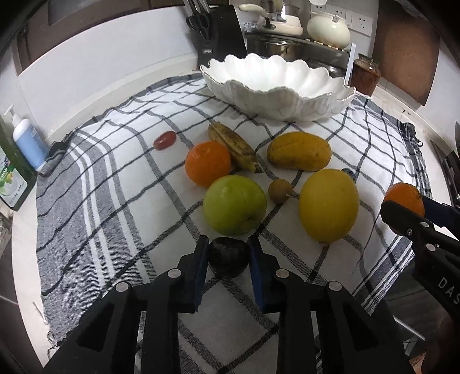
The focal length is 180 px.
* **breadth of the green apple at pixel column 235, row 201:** 4.7 cm
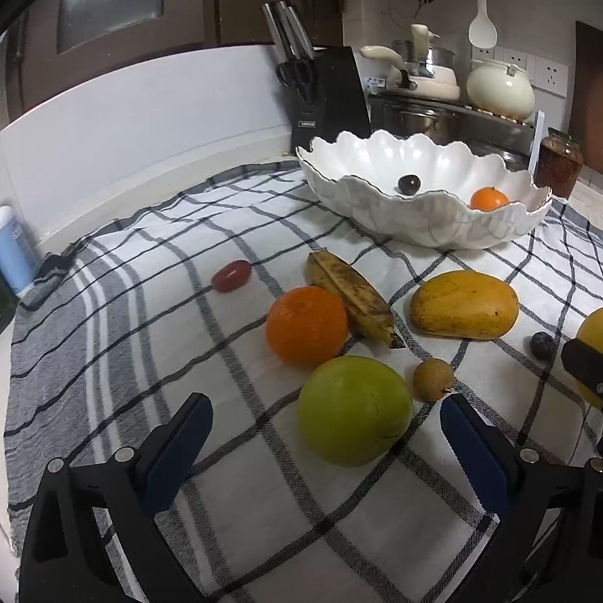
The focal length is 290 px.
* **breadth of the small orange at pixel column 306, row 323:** 4.4 cm
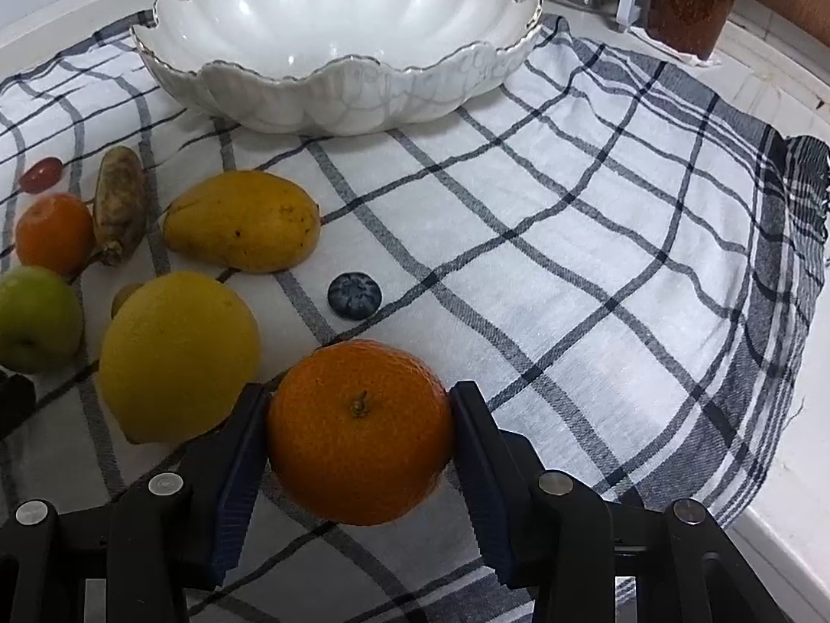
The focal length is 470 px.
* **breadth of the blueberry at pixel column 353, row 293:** 2.2 cm
